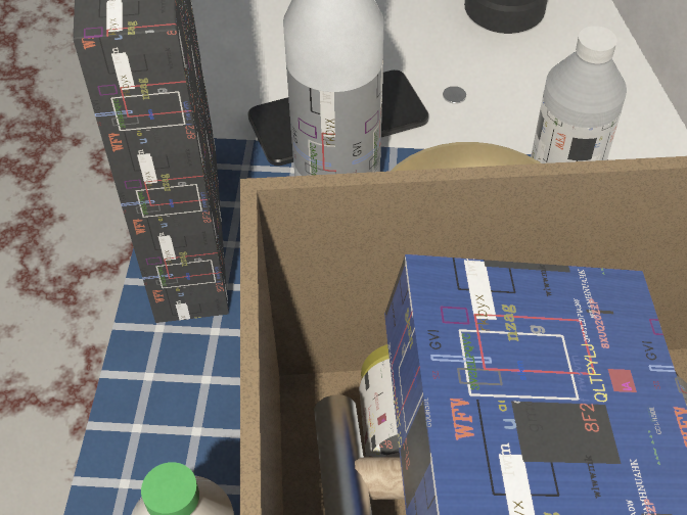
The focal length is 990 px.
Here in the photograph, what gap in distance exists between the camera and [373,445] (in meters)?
0.640

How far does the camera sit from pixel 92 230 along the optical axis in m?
1.992

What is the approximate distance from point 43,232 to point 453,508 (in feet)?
5.421

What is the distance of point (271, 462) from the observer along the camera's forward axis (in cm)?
59.0

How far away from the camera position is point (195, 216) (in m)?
0.709

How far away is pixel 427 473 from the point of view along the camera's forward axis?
500mm

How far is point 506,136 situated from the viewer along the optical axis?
0.931 m

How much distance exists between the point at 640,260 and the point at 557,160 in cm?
18.1

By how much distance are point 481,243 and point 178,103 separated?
21.5 centimetres

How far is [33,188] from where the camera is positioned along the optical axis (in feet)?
6.762

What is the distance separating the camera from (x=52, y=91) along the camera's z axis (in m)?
2.237

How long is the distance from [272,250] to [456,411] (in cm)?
18.9

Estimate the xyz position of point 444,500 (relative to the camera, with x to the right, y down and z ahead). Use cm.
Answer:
(4.9, 11.8, 48.1)

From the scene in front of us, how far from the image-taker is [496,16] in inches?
39.50

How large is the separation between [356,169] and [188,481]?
354 mm

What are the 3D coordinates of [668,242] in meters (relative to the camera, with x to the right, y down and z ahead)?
(0.222, -0.010, 0.668)

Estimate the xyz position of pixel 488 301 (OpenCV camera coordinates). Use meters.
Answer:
(0.083, 0.026, 0.568)
